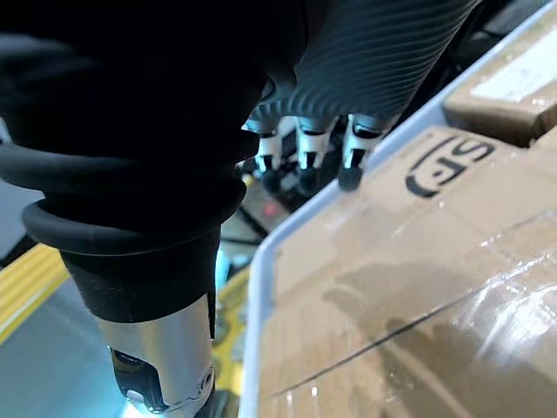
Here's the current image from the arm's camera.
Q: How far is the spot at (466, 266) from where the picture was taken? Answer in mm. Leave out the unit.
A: 174
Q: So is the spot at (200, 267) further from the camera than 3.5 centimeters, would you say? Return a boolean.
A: true
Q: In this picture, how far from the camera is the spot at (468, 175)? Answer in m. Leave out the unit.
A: 0.24
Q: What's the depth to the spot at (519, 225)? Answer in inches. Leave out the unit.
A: 7
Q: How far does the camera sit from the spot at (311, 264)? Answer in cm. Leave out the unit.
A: 31
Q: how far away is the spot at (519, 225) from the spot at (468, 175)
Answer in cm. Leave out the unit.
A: 9
